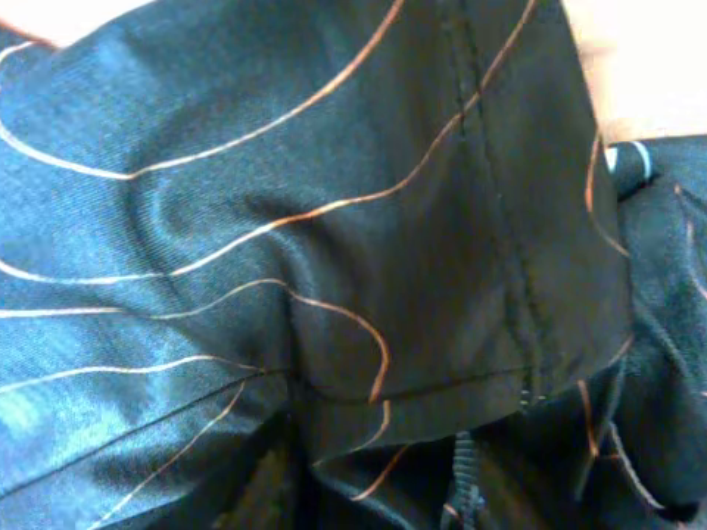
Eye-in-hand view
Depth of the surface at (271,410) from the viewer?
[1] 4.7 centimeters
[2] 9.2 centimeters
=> 2
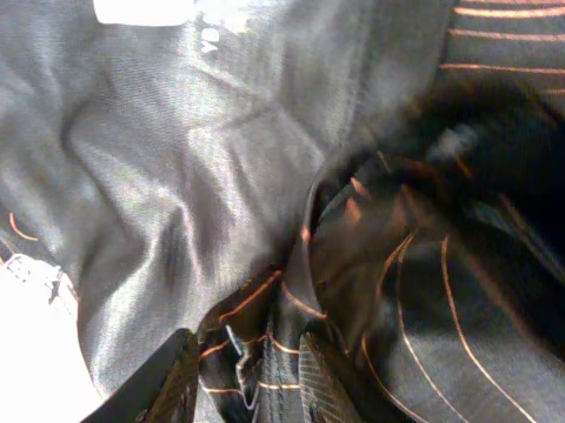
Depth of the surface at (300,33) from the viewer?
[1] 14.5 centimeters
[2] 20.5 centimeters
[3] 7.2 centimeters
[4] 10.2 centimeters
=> 4
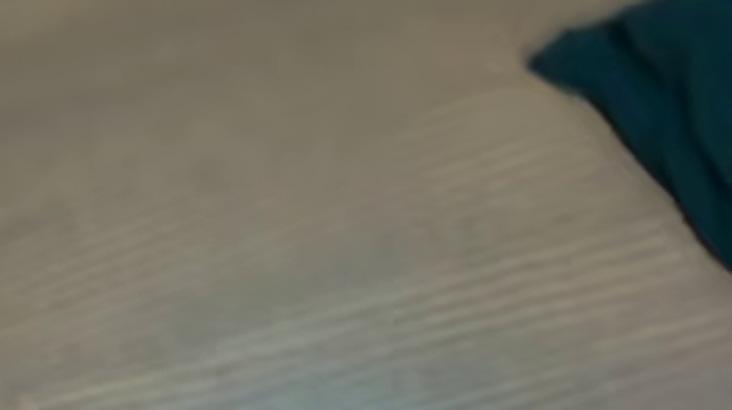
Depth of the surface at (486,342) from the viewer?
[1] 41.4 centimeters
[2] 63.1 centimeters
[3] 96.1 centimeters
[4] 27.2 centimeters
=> 1
